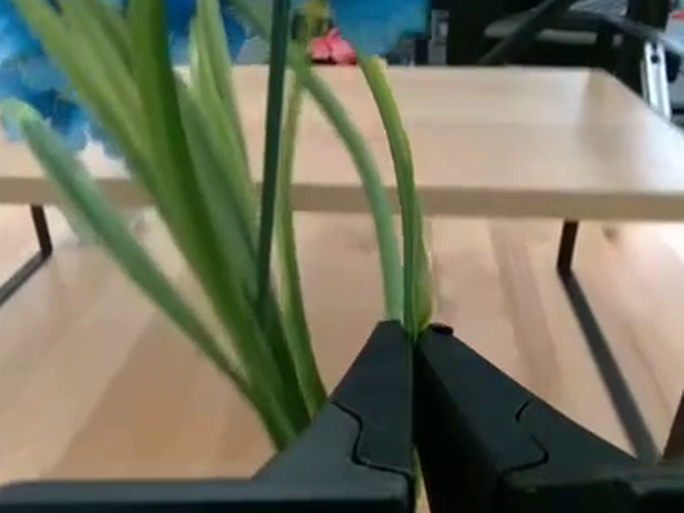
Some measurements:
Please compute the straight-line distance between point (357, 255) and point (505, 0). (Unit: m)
0.737 meters.
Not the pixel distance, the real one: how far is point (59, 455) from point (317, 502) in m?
0.313 meters.
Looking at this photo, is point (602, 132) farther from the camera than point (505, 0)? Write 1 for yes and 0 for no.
0
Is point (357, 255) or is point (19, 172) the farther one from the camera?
Point (357, 255).
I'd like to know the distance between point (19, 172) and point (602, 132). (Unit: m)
0.247 meters.
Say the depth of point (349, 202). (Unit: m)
0.225 meters.
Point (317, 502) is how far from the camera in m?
0.036 meters.
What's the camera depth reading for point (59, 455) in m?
0.303 meters.
